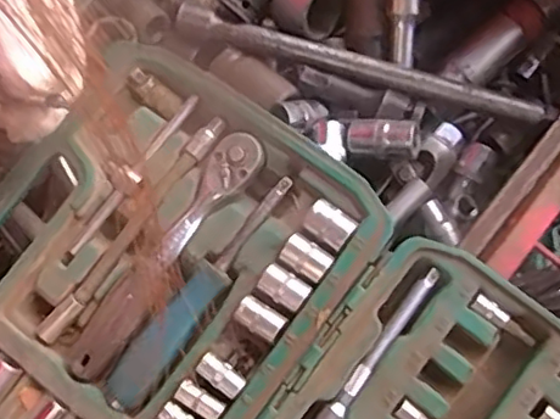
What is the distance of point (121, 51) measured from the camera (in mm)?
400

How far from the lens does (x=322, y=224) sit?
0.37 meters

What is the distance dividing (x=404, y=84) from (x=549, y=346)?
175 mm

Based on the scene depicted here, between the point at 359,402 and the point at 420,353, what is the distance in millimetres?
39

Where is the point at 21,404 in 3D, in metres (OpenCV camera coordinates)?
(-0.136, 0.102, 0.365)

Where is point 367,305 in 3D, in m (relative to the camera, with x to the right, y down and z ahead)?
(0.043, 0.048, 0.352)

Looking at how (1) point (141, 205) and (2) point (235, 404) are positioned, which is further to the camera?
(1) point (141, 205)

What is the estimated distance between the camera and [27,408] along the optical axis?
14.38 inches

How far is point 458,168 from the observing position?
1.446ft

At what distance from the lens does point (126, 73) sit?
0.40 meters

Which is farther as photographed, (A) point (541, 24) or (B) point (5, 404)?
(A) point (541, 24)

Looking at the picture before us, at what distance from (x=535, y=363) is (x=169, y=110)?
0.779ft

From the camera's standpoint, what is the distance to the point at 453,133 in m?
0.44

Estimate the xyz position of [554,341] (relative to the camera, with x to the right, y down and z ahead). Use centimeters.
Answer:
(13.8, 6.6, 36.0)

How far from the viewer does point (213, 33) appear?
0.46 metres

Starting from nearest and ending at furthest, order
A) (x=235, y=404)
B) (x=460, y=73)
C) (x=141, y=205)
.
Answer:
(x=235, y=404) → (x=141, y=205) → (x=460, y=73)

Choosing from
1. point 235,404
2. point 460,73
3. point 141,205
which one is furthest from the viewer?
point 460,73

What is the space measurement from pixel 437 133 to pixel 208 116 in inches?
5.64

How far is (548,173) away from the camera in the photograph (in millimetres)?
407

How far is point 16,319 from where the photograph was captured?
14.79 inches

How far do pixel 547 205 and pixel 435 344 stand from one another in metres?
0.11

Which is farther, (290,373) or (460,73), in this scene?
(460,73)

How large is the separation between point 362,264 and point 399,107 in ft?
0.41
